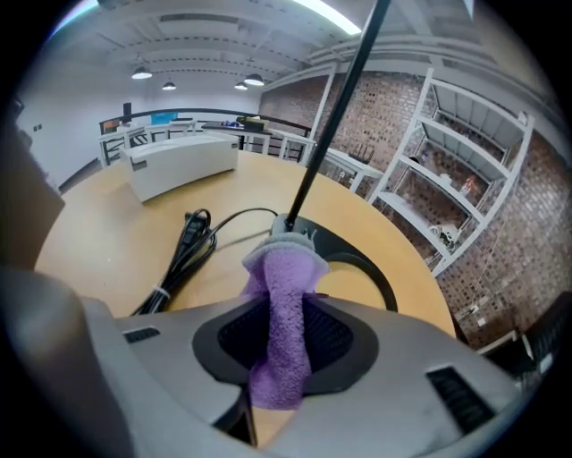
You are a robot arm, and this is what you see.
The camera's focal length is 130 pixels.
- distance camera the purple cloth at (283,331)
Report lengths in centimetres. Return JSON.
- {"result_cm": 7.5}
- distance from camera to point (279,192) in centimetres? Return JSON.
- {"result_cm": 28.2}
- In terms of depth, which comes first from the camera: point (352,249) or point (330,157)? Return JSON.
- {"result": "point (352,249)"}
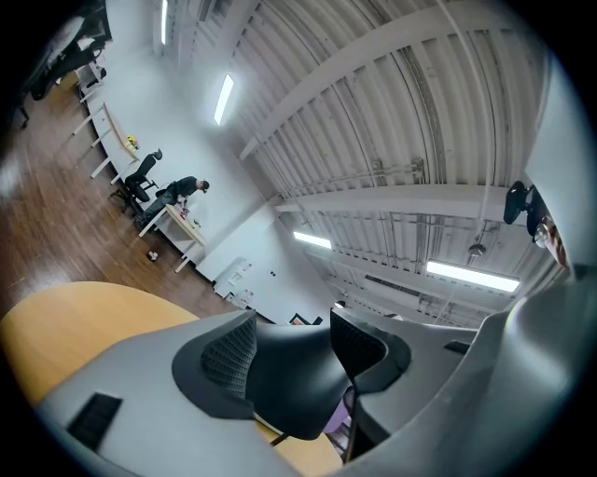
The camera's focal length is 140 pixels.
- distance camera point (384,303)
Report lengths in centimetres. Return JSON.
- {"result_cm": 349.1}
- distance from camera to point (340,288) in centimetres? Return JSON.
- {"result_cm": 468.0}
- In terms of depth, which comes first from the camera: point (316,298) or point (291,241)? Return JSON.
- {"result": "point (291,241)"}
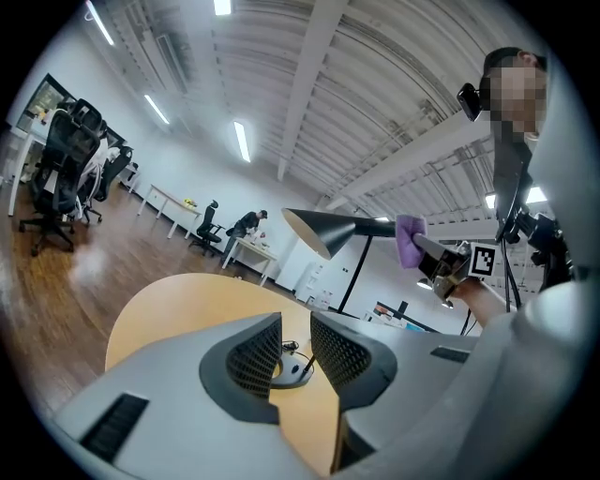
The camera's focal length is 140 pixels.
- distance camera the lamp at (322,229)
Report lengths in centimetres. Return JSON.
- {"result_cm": 26.8}
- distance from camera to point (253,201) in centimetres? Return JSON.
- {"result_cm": 373.2}
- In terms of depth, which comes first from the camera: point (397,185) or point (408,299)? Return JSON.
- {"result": "point (397,185)"}
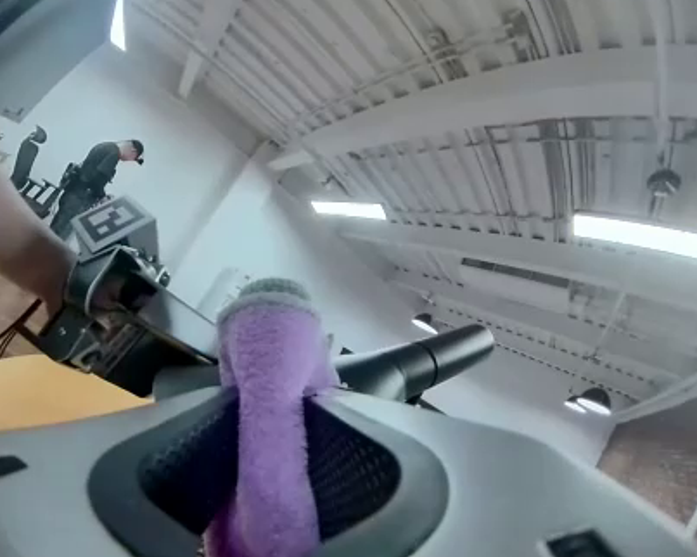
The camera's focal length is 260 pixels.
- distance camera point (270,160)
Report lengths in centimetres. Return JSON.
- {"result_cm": 340.9}
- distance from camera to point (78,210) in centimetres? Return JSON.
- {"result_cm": 151.8}
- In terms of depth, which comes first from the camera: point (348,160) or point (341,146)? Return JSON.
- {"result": "point (341,146)"}
